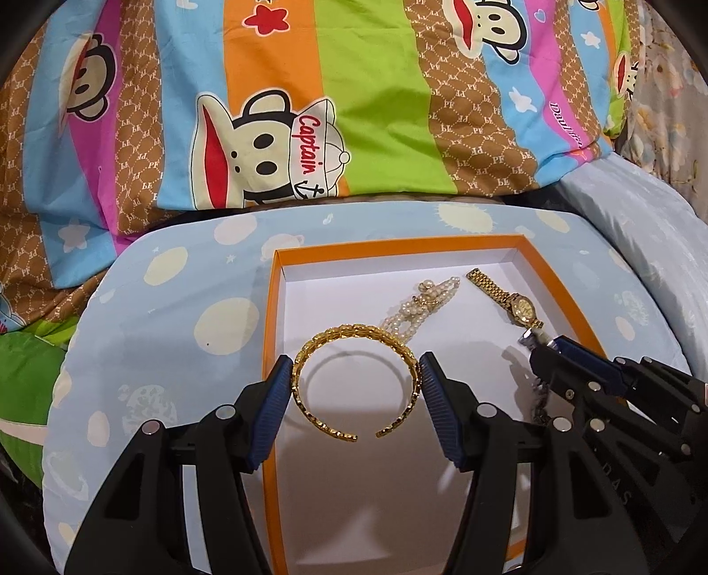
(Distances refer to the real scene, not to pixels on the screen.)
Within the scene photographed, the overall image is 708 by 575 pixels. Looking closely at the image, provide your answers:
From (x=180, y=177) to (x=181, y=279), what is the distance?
0.600 ft

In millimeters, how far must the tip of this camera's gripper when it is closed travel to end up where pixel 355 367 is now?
29

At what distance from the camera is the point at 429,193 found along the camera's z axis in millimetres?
344

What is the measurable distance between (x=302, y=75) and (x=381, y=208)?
0.220m

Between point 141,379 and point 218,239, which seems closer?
point 141,379

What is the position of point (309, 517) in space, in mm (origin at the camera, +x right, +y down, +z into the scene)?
(-22, 113, 97)

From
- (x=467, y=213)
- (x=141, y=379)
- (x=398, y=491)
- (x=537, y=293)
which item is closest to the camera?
(x=398, y=491)

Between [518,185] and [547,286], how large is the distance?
0.227m

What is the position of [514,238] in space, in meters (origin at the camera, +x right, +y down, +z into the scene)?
(0.138, -0.042, 0.201)

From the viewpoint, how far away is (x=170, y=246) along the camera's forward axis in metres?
0.242

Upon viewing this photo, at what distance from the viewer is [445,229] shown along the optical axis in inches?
9.83

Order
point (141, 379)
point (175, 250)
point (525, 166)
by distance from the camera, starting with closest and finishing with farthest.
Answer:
point (141, 379)
point (175, 250)
point (525, 166)

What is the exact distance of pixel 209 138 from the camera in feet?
0.911

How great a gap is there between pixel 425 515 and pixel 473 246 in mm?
190

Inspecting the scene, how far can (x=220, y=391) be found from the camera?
0.144 metres

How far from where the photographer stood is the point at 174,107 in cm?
25.3

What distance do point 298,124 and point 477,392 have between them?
0.353 m

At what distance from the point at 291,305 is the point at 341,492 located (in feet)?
0.408

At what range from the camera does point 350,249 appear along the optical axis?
0.192 metres

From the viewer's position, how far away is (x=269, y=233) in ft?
0.804

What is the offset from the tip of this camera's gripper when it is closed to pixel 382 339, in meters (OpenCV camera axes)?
(0.014, -0.010, 0.000)

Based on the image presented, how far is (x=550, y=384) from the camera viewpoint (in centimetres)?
10.9

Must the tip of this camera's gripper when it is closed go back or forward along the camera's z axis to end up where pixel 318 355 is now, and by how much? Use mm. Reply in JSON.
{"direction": "forward", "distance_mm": 31}

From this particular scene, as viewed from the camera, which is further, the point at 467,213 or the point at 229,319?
the point at 467,213

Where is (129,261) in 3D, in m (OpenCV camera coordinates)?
(-0.252, -0.029, 0.230)

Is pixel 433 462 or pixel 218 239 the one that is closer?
pixel 433 462

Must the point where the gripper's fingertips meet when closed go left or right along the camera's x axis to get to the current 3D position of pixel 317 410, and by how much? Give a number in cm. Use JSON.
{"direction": "left", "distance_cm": 2.0}
